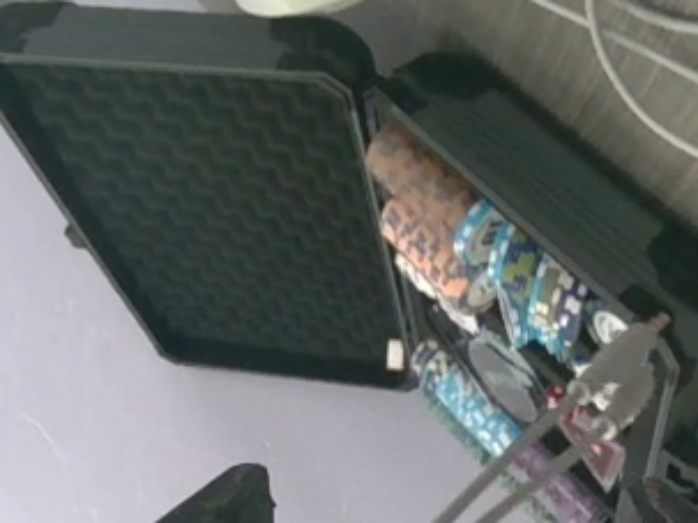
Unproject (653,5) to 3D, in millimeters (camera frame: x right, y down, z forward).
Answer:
(111, -92, 362)

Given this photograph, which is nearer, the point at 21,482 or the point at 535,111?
the point at 535,111

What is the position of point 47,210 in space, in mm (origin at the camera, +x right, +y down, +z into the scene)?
(-242, -38, 852)

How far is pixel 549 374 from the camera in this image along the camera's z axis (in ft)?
1.674

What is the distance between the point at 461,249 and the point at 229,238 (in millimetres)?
239

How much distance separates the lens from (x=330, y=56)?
505 mm

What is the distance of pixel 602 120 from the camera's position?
43.2 cm

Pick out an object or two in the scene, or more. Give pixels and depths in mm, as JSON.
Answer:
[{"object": "open black case", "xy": [190, 206], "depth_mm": 648}]

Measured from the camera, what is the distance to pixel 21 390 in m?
0.805

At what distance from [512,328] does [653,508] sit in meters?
0.378

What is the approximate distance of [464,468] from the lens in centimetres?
80.7

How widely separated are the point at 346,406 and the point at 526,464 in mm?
236

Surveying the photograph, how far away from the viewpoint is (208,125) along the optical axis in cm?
58.0

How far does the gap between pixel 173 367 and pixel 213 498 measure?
701 millimetres

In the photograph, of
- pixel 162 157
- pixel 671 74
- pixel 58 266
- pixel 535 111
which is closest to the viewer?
pixel 671 74

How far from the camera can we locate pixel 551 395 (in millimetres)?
515

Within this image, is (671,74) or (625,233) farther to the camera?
(625,233)

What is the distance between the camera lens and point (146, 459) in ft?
2.607
